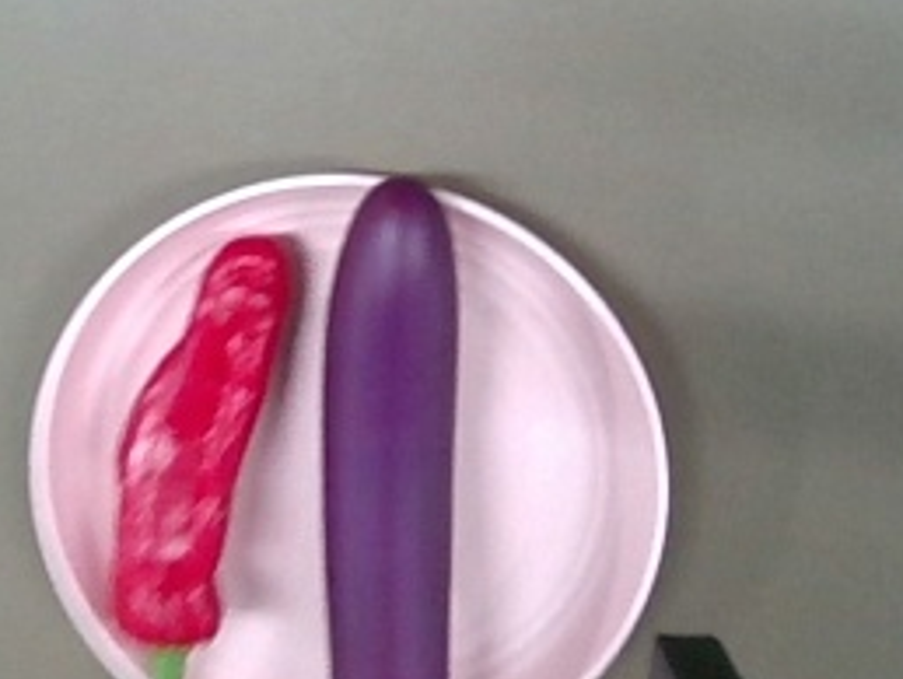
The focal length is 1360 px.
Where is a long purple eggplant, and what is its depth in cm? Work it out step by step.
Location: (390, 323)
Opposite edges: (329, 589), (448, 590)
Apparent size = sqrt((448 - 329)^2 + (590 - 589)^2) = 119 px
Actual size ≈ 3.6 cm
Distance from the camera = focal length * actual size / apparent size = 1360 * 3.6 / 119 = 41.1 cm
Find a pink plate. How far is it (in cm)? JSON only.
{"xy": [561, 449], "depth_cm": 42.4}
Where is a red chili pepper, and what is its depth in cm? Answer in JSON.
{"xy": [197, 411], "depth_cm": 41.6}
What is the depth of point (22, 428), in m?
0.457
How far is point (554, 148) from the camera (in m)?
0.419
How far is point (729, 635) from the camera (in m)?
0.439
